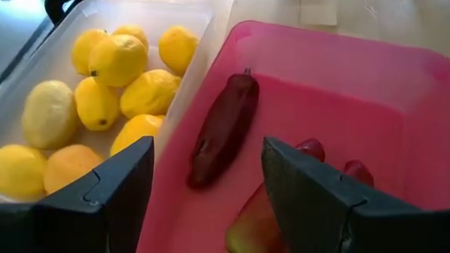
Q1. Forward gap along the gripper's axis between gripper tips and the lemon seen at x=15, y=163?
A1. 12.7 centimetres

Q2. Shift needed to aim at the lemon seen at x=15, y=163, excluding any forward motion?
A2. Left: 16.9 centimetres / down: 8.9 centimetres

